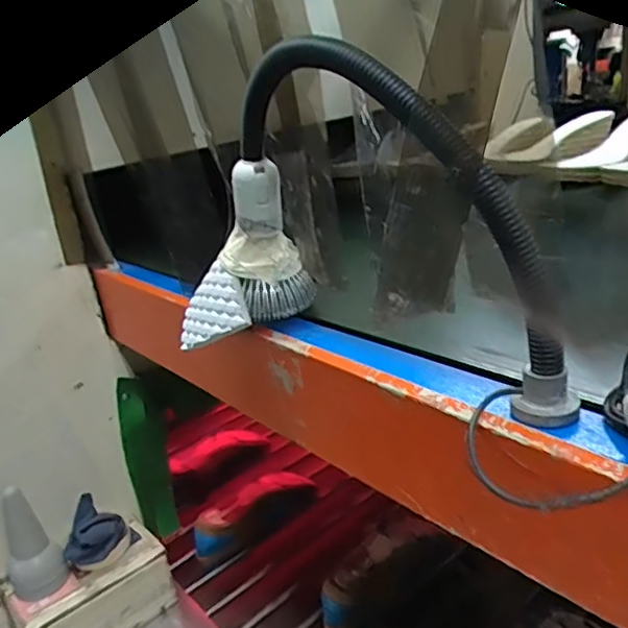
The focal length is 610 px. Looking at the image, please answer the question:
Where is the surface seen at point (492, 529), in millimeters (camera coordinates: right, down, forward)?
(111, 134, 379)

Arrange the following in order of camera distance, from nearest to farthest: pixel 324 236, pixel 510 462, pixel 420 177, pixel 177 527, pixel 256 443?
pixel 420 177, pixel 510 462, pixel 324 236, pixel 177 527, pixel 256 443

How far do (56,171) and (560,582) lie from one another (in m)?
0.742

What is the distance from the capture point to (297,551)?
1.137 meters

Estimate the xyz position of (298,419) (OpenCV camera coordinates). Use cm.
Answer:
(-1.3, 9.1, 52.6)

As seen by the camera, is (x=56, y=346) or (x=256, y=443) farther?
(x=256, y=443)

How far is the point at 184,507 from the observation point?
118.1 centimetres

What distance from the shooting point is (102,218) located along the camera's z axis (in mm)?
845

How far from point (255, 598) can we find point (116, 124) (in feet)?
2.703

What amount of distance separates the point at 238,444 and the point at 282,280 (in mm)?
818

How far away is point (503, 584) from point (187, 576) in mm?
505

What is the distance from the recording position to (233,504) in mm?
1057

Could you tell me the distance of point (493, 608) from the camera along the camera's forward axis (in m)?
0.969

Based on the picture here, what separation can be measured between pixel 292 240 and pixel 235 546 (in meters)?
0.692

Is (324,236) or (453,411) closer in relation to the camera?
(453,411)

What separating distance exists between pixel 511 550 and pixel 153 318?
604 mm

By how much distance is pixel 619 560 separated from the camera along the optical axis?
0.315 m

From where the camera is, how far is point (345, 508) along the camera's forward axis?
1.185 meters

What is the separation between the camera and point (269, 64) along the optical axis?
404mm

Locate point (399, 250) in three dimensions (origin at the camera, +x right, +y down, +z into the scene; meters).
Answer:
(0.041, -0.031, 0.297)

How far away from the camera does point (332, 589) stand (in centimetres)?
83.9

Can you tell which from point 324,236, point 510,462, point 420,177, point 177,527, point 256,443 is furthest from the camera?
point 256,443
